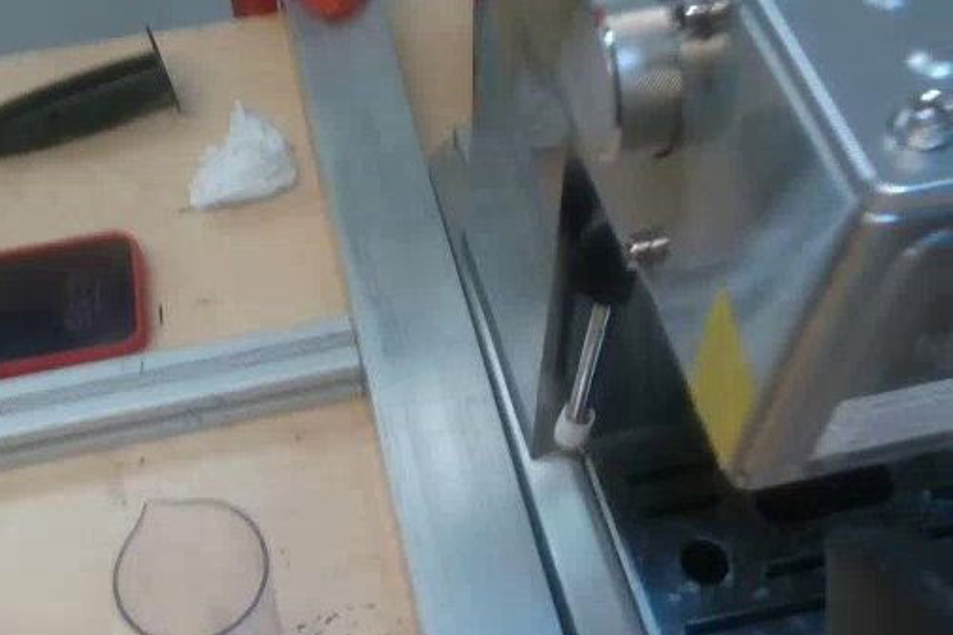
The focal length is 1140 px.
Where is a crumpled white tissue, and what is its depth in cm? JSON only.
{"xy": [242, 162], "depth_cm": 60.1}
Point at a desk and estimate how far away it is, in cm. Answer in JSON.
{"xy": [31, 502], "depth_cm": 52.6}
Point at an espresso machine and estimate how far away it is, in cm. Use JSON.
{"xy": [803, 200], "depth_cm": 20.6}
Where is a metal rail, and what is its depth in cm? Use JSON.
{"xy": [407, 351], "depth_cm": 50.0}
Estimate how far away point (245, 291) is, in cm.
58.3
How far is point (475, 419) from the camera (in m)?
0.478
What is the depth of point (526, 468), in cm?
46.4
